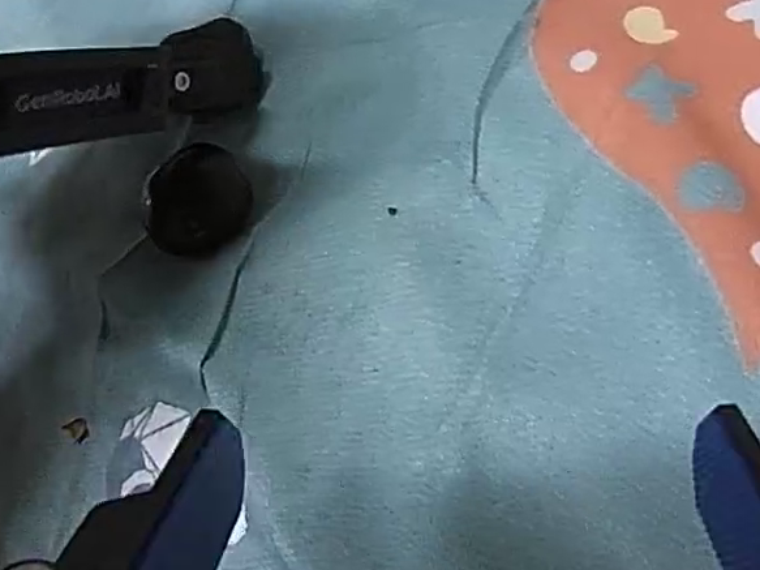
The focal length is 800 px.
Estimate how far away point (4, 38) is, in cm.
31.6
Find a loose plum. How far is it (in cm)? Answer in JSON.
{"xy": [198, 197], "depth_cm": 21.0}
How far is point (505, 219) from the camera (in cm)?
19.3
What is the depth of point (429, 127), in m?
0.213
